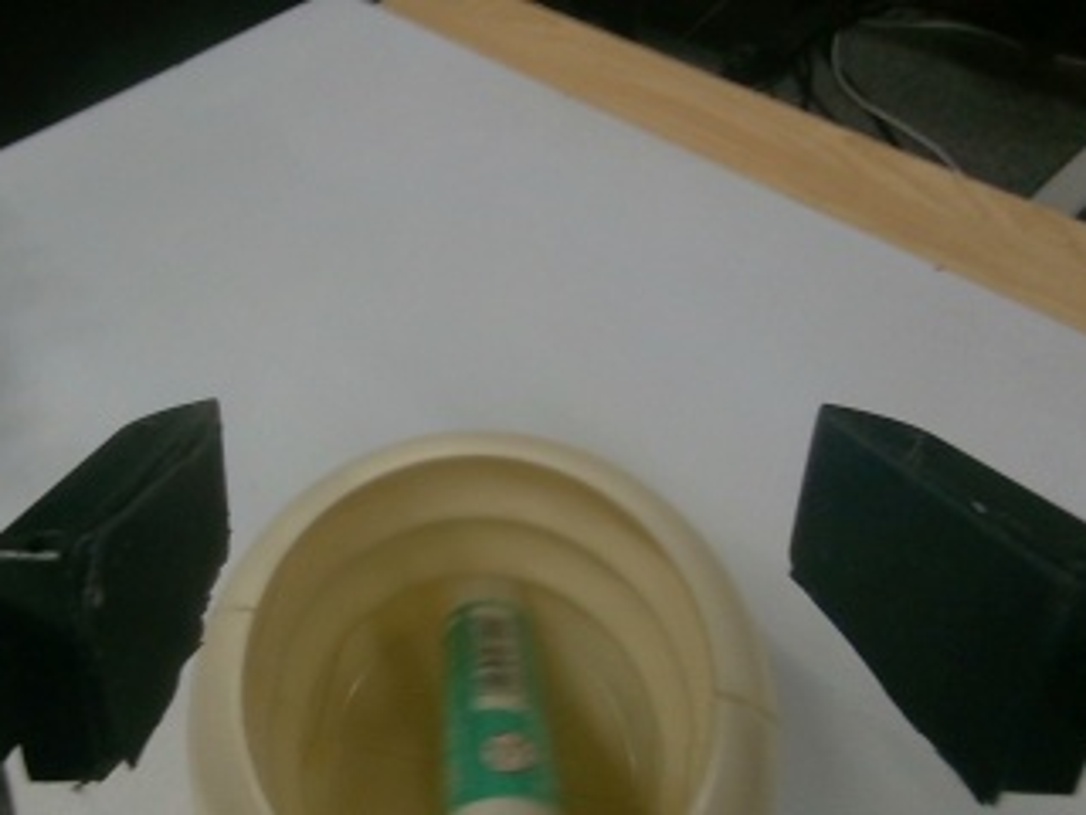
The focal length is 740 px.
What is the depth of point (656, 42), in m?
1.463
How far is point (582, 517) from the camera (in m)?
0.155
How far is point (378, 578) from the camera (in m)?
0.179
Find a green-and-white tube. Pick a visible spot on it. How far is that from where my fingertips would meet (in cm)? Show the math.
Where the fingertips would meet: pixel (495, 450), depth ≈ 11.2 cm
Green-and-white tube: pixel (500, 748), depth ≈ 15.0 cm
Ahead = object depth − fingertip depth = 15.0 − 11.2 = 3.8 cm
Right of the fingertips ≈ 0.4 cm
Down from the fingertips ≈ 6.3 cm
Straight-line distance = √(ahead² + right² + down²) = √(3.8² + 0.4² + 6.3²) = 7.4 cm
